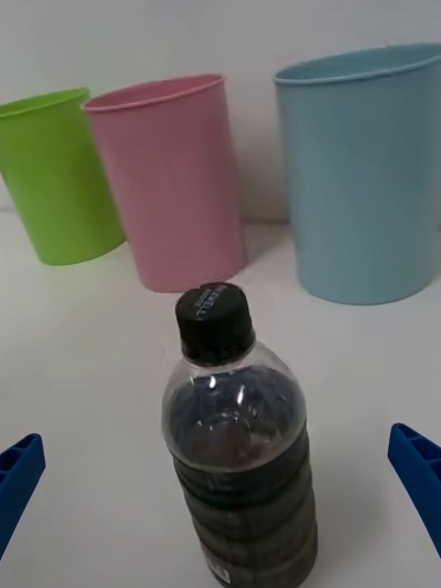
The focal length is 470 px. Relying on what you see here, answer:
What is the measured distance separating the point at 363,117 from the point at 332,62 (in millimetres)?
158

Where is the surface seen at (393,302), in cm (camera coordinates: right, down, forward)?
(18.0, 0.9, 48.7)

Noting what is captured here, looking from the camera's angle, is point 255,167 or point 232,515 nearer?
point 232,515

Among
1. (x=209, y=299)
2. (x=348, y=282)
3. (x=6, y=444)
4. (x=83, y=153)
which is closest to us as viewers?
(x=209, y=299)

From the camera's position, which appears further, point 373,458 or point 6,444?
point 6,444

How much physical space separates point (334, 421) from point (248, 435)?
0.19 metres

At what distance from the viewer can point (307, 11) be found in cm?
54.0

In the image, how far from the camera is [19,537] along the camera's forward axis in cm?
31.4

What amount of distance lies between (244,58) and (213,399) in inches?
20.93

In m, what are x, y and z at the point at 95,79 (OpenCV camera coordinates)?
(-0.191, -0.327, 0.715)

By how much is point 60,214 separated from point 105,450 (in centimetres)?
40.4

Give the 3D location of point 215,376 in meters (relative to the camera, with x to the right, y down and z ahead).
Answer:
(-0.002, 0.035, 0.194)

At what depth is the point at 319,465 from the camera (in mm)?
329

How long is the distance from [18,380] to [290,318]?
11.39 inches

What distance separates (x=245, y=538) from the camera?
219 millimetres

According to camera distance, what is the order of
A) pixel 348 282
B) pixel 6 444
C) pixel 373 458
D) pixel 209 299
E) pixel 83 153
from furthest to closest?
pixel 83 153, pixel 348 282, pixel 6 444, pixel 373 458, pixel 209 299

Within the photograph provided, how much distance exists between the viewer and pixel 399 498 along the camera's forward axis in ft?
0.97

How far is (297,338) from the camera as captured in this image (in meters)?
0.46

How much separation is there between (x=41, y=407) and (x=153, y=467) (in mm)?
144

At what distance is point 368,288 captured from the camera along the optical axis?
476mm

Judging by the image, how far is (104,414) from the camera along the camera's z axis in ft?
1.34

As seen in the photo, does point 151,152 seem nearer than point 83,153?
Yes

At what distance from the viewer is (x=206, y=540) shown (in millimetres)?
234
